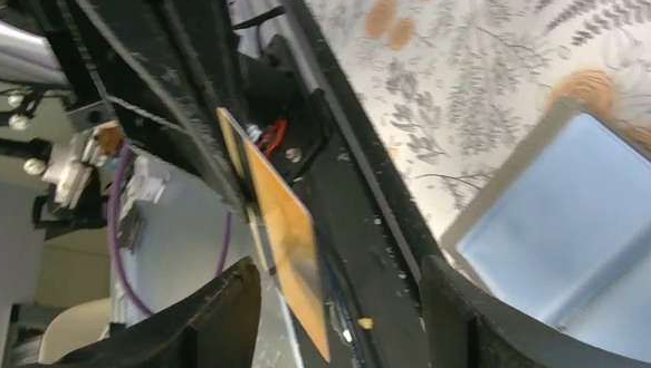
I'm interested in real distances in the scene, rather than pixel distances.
Distance (point (597, 251), point (264, 76)) ... 0.34 m
camera range to point (264, 76) ... 0.47 m
point (421, 168) depth ... 0.33 m
point (295, 160) depth from viewpoint ... 0.45 m
depth at point (597, 251) ... 0.21 m
point (237, 272) distance from viewpoint ... 0.12 m
viewer distance to point (348, 299) ... 0.35 m
